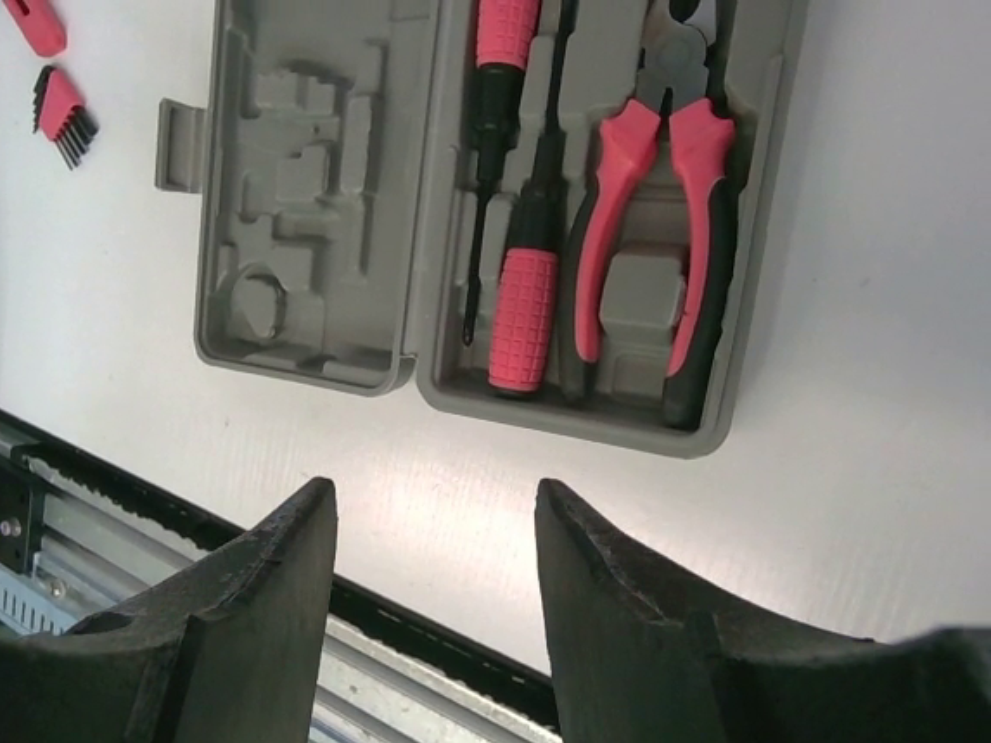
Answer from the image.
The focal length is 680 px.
1. How far ahead of the fingertips is the screwdriver @ (504,25), measured along the gripper's pointing direction, in cm? Number only.
18.5
2. After going 24 cm forward, am I still short of the pliers @ (673,47)?
Nope.
3. Is the screwdriver @ (504,25) within 1.5 cm of the gripper's line of approach?
Nope.
4. Is the pliers @ (673,47) left or right of the robot hand?
right
